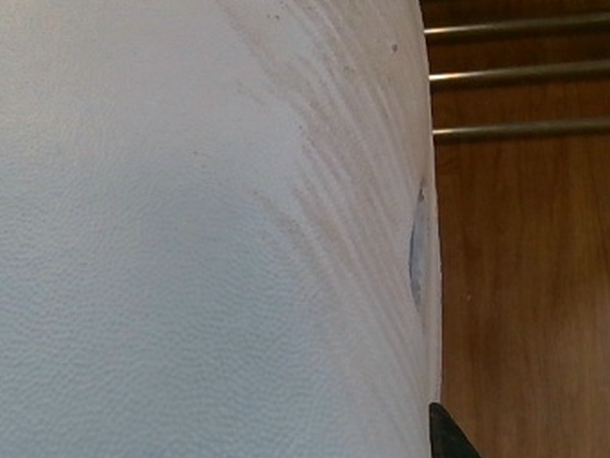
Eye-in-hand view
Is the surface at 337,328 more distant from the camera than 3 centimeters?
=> Yes
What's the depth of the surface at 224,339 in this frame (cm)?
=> 6.5
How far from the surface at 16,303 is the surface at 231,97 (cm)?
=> 3.0
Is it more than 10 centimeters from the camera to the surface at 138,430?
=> No
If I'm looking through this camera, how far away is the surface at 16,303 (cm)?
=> 6.8
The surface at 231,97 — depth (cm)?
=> 7.7
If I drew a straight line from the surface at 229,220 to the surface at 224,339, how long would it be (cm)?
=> 1.2
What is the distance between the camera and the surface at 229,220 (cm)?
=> 7.0
